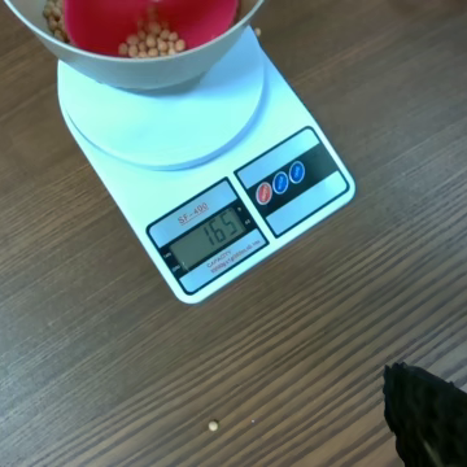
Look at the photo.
Measured along the approach axis, the fingertips are short of the white scale seen at (x=221, y=169) by twenty-one centimetres.
For the TCP to aim directly at the pink scoop seen at (x=100, y=20), the required in-plane correction is six centimetres to the left and eight centimetres up.
The TCP, moving up or down in the tool frame to center on the bowl seen at (x=131, y=73), needs to go five centimetres up.
For the fingers to line up with the bowl seen at (x=131, y=73), the hand should shift four centimetres to the left.
To bring the tool in line with the white scale seen at (x=221, y=169), nudge it right.
The along-axis distance from the fingertips to the pink scoop seen at (x=100, y=20) works out to twenty-two centimetres.
